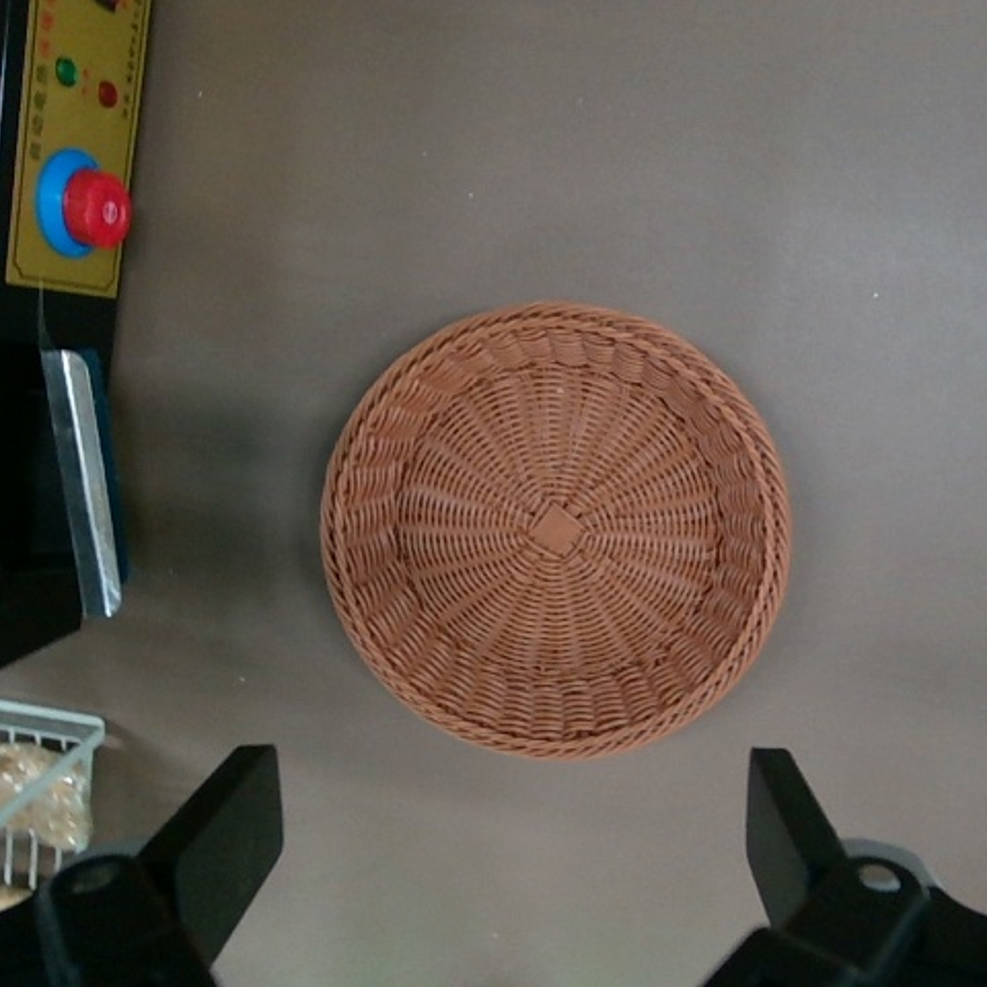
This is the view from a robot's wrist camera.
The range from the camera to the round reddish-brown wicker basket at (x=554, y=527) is 54 cm.
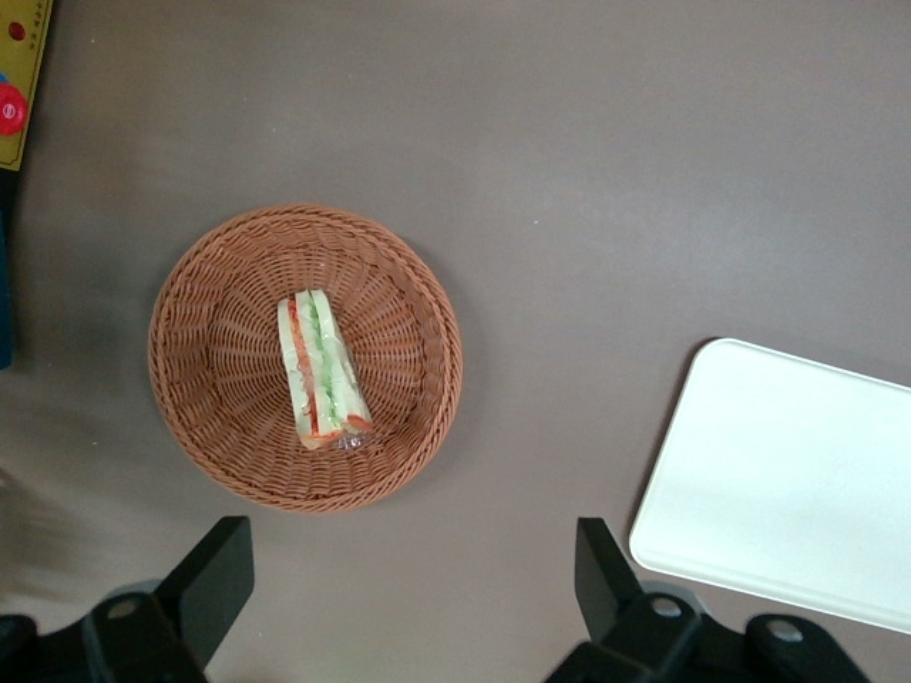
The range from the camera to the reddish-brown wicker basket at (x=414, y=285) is 50 cm.
